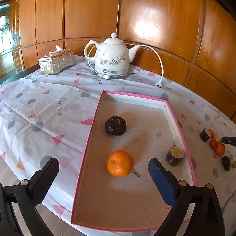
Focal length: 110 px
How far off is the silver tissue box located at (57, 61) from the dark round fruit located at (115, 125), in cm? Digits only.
45.3
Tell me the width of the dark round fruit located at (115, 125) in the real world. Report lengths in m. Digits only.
0.042
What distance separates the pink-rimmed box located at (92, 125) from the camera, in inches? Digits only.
8.0
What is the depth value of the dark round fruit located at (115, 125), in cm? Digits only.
21.3
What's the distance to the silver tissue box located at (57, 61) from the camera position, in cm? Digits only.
43.6
